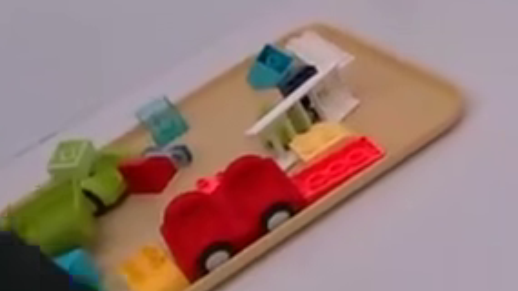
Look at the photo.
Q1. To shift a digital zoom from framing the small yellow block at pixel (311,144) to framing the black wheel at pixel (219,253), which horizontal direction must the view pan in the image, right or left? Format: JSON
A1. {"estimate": "left"}

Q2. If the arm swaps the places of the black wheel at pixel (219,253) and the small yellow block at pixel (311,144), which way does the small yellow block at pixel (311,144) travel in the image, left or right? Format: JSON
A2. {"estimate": "left"}

